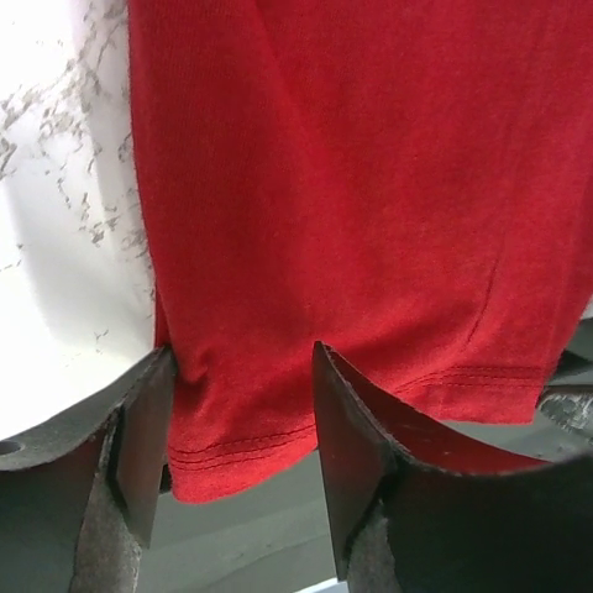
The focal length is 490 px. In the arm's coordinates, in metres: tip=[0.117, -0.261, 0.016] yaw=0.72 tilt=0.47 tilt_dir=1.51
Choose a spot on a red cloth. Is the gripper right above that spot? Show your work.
Red cloth: at (389, 179)
Where the gripper would land: (238, 358)
Error right in the picture: about 0.048 m
Error up in the picture: about 0.050 m
Picture right, in the arm's axes = (cos(yaw), sin(yaw)) = (cos(0.72), sin(0.72)) = (0.752, 0.659)
Picture up, in the arm's axes = (-sin(yaw), cos(yaw)) = (-0.659, 0.752)
Move = error right * picture right + error up * picture up = 0.048 * (0.752, 0.659) + 0.050 * (-0.659, 0.752) = (0.003, 0.069) m
New position = tip + move = (0.117, -0.261) + (0.003, 0.069) = (0.120, -0.192) m
Length of the move = sqrt(0.003^2 + 0.069^2) = 0.069 m
Lined up (within 0.02 m)? 0.069 >= 0.02, so no
